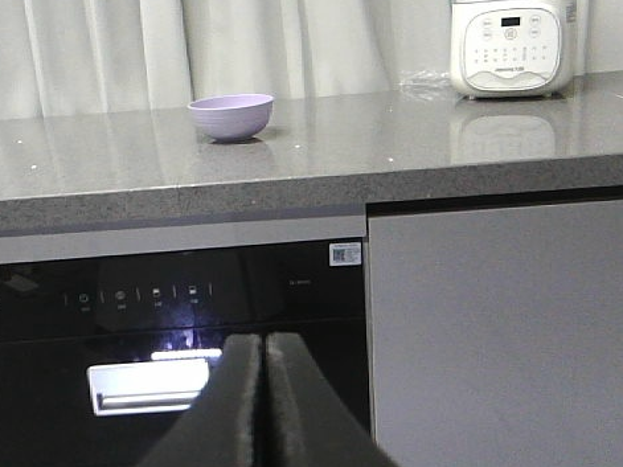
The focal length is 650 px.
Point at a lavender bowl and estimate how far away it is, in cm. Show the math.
Location: (234, 117)
Opposite edges: (193, 117), (269, 117)
Size in the image = 269 - 193 = 76 px
True size ≈ 11.3 cm
Distance = focal length × true size / size in the image = 650 × 11.3 / 76 = 96.6 cm
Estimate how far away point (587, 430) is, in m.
0.894
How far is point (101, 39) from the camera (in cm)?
135.9
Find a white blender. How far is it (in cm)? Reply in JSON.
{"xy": [513, 7], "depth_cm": 106.6}
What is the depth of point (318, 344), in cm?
86.6
